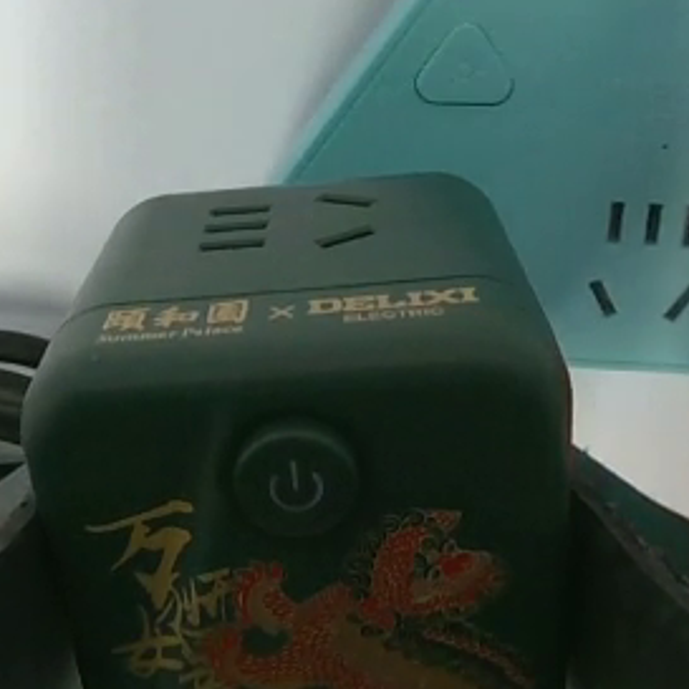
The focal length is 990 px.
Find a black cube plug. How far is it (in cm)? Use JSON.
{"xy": [301, 445], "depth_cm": 10.0}
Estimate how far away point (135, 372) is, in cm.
10.1
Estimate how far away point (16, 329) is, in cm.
21.7
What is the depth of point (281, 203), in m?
0.140
